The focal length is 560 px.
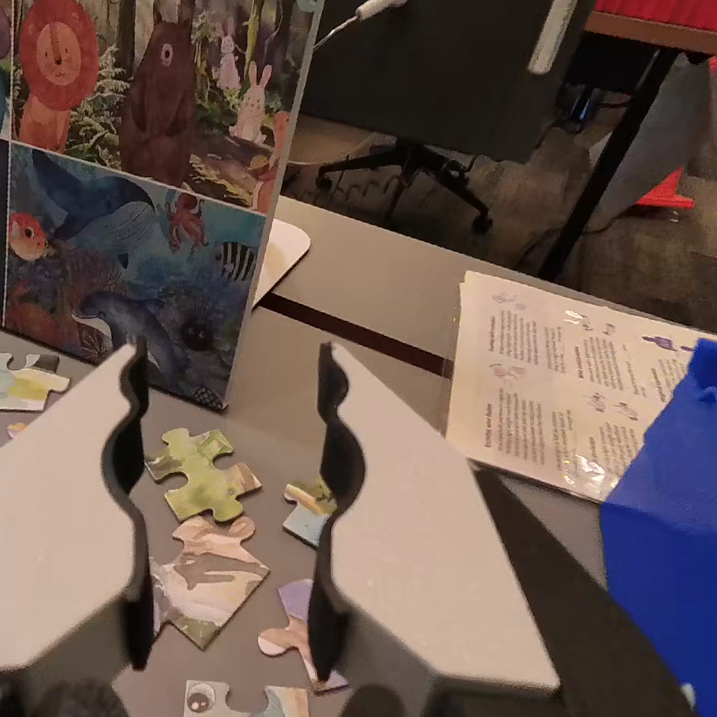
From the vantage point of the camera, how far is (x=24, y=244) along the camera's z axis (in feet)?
0.96

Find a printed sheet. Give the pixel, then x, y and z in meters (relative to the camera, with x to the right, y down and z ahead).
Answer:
(558, 378), at (0.124, 0.016, 0.411)

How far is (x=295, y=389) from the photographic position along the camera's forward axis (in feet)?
1.11

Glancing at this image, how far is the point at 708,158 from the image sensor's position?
361.0 cm

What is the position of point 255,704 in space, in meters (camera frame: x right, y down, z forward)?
(-0.040, 0.130, 0.198)

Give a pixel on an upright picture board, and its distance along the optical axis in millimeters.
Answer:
(38,125), 271 millimeters

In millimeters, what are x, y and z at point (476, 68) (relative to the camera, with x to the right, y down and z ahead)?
(46, -126, 274)

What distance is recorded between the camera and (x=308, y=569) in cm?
24.9

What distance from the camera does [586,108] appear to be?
3801 millimetres

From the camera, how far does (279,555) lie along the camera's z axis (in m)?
0.25

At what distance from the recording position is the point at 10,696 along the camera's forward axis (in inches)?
2.03

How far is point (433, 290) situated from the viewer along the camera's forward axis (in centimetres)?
47.1
